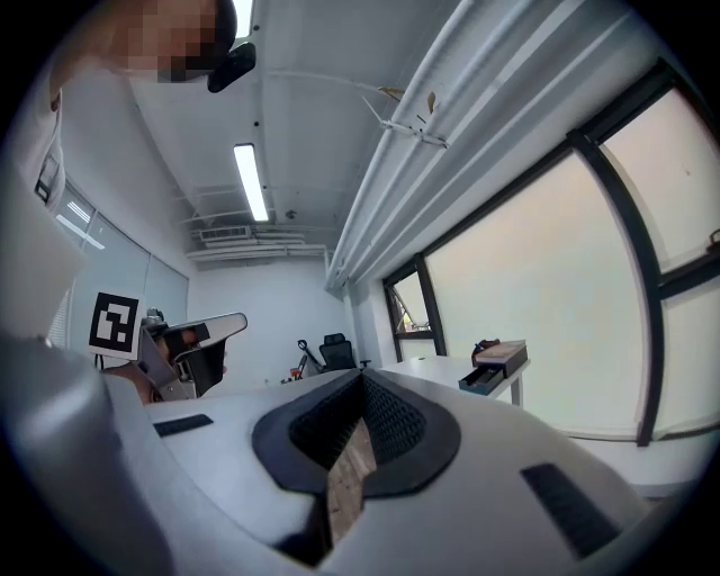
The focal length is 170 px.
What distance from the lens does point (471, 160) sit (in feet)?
2.654

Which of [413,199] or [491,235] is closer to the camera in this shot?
[491,235]

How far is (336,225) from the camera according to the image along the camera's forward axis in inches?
133.46

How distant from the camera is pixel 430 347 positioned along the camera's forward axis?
1.843m

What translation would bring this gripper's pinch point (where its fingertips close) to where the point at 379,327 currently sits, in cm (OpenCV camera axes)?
(25.6, 55.7, 233.3)

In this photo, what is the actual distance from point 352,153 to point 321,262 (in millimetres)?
2212

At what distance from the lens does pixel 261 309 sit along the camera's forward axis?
2967 millimetres

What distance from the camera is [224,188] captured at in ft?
6.675

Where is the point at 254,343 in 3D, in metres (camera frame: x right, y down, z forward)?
(-1.994, 1.064, 2.761)

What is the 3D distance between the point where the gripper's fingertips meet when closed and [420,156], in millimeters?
1184

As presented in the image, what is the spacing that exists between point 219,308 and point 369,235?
3.170 meters

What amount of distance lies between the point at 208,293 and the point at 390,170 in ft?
12.469

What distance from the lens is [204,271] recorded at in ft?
9.135

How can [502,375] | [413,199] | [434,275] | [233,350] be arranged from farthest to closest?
[233,350] > [434,275] > [413,199] > [502,375]

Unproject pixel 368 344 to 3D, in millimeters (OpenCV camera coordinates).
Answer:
(96, 975, 2745)

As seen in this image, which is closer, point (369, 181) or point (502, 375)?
point (502, 375)

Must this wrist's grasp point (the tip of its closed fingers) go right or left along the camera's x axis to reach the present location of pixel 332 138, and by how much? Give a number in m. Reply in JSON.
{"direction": "left", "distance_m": 0.363}

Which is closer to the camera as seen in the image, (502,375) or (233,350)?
(502,375)

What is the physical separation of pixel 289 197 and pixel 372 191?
2076 millimetres

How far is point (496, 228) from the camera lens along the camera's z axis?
3.432 feet

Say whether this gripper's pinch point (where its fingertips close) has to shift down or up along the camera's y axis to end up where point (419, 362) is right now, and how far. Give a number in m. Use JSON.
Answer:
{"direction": "down", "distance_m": 0.527}

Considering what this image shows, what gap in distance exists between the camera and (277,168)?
192.0cm

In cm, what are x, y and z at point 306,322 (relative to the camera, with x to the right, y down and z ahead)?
(-107.6, 69.3, 314.2)

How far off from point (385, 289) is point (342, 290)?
0.960m

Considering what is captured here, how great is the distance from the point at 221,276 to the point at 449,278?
12.995 feet

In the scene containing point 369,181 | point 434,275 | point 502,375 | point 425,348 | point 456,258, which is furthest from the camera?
point 425,348

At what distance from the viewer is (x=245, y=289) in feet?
9.779
